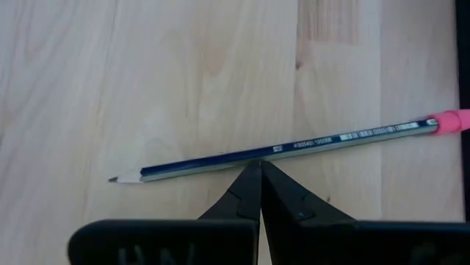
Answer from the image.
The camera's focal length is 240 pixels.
Query: How far is the blue pencil @ [283, 153] laterally from where the fingertips are?
Result: 1 cm right
